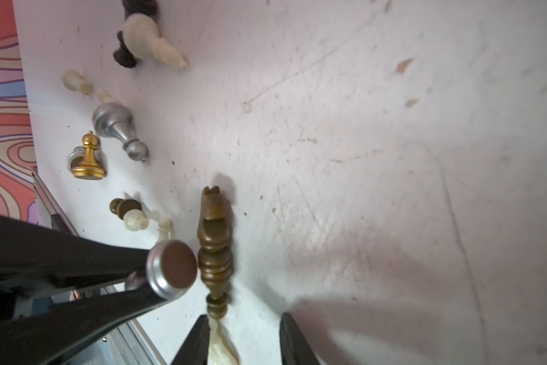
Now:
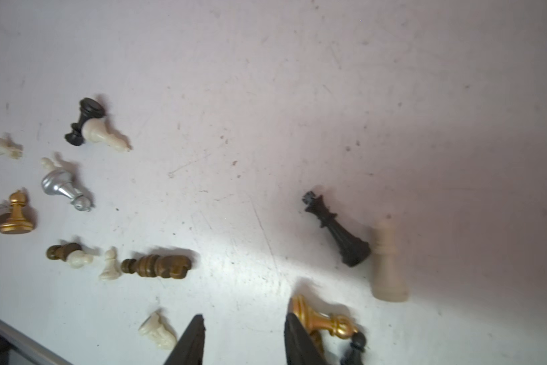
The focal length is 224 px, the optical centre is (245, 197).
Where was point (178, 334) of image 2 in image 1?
[242, 359]
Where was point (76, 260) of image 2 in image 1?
[131, 222]
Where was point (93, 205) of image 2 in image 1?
[148, 155]
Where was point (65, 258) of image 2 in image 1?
[121, 217]
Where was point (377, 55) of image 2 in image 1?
out of view
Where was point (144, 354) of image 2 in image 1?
hidden
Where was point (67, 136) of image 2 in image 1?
[115, 54]
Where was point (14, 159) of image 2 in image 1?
[86, 95]
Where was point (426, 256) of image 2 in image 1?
out of view
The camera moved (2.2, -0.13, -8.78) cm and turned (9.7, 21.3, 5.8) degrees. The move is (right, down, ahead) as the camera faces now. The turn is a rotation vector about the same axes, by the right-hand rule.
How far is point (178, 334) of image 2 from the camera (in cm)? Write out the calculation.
In image 1: (242, 359)
Lens distortion: small, but non-square pixels can throw off triangulation
Depth ≈ 19.1 cm
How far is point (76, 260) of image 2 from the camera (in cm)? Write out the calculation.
In image 1: (131, 222)
Lens distortion: small
With the camera's turn undone = (131, 222) rotated by (-9.7, -21.3, -5.8) degrees = (-9, 300)
Disparity in x = -9 - 76 = -85 px
Pixels from centre = -9 - 245 = -254 px
Depth = (focal length * move right - pixels from centre * move ahead) / disparity = (224 * 2.2 - (-254) * (-8.78)) / (-85) = (492.8 - 2230.12) / (-85) = -1737.32 / (-85) = 20.4 cm
